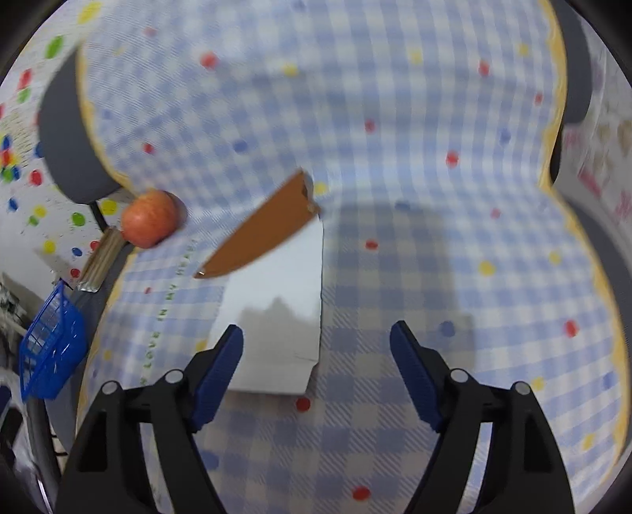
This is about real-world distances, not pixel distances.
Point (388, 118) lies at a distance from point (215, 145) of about 0.173 metres.
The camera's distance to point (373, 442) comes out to 0.106 metres.
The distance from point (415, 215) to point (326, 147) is 0.111 metres.
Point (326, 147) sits 0.226 metres from the camera.
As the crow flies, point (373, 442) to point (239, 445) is 0.079 metres.
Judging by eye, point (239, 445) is 0.113 metres from the camera.
